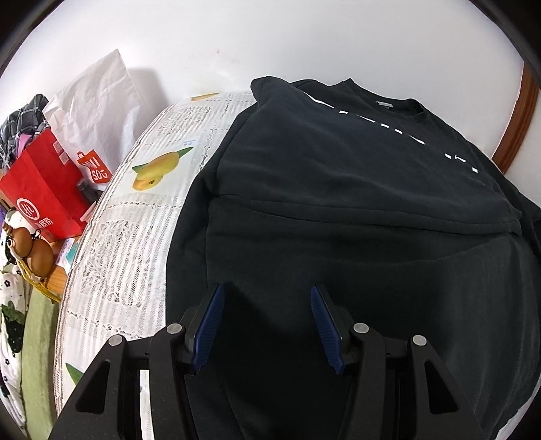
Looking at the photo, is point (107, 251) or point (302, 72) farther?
point (302, 72)

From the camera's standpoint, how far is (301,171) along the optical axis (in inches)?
6.47

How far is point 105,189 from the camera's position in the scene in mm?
202

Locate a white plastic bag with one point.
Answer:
(98, 112)

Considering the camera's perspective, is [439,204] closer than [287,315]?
No

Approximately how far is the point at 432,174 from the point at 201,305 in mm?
292

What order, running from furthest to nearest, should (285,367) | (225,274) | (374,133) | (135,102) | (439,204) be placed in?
(135,102)
(374,133)
(439,204)
(225,274)
(285,367)

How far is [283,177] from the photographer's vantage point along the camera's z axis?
0.161 metres

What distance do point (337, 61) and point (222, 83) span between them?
0.754 feet

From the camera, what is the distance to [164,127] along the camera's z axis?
0.872ft

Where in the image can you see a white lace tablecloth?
(135,237)

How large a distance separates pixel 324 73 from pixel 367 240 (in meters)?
0.349

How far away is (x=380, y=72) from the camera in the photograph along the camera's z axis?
0.897 ft

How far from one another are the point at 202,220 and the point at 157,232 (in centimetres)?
4.7

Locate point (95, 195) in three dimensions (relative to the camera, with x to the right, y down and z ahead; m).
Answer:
(-0.415, -0.090, 0.371)

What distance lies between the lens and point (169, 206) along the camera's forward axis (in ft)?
0.581

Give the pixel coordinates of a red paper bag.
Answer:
[44, 196]

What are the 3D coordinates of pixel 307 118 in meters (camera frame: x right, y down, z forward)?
(0.049, -0.131, 0.210)

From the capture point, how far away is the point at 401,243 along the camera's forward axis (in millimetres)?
145

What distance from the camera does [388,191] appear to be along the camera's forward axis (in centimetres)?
16.6

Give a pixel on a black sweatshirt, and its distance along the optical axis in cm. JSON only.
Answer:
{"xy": [338, 190], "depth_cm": 16.2}
